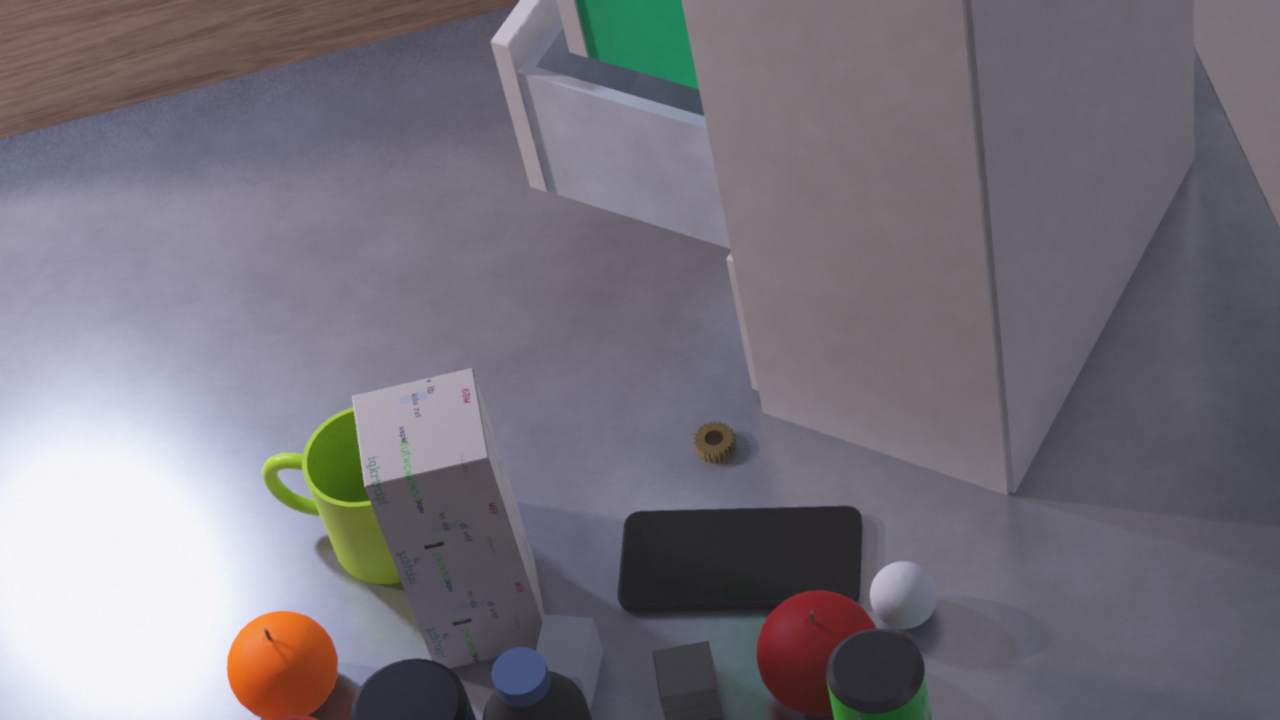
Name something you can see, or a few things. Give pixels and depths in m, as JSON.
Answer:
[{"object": "phone", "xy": [737, 557], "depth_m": 1.782}, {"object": "block", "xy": [572, 650], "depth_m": 1.724}]

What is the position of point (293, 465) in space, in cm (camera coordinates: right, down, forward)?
(-21.3, 6.5, 179.6)

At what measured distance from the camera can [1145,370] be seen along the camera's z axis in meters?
1.832

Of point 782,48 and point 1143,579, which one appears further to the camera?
point 1143,579

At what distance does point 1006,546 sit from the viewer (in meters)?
1.767

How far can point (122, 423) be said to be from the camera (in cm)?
193.2

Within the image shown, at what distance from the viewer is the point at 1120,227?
182.3 cm

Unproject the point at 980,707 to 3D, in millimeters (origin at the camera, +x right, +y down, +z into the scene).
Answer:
(198, 202, 1702)

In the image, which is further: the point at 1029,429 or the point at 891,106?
the point at 1029,429

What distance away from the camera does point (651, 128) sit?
1.696 meters

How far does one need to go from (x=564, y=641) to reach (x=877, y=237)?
0.306m

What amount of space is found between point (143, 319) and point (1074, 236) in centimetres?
64.6

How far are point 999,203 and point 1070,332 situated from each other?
221 millimetres

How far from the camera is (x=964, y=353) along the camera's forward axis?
1.695m

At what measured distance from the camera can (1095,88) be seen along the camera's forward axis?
1.689 m

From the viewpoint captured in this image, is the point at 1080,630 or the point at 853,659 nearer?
the point at 853,659

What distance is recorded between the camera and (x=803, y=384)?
1807 millimetres

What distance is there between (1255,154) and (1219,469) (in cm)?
134.7
